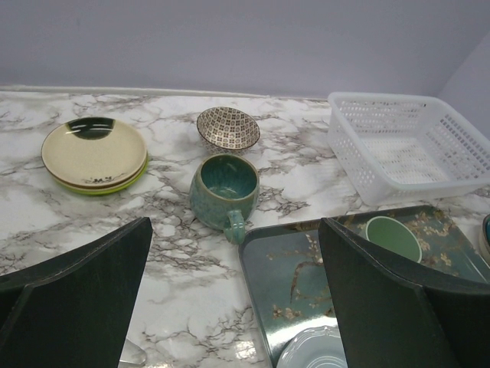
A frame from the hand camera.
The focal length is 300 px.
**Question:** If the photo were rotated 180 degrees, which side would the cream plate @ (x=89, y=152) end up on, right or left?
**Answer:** right

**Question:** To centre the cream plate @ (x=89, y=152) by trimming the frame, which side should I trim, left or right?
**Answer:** right

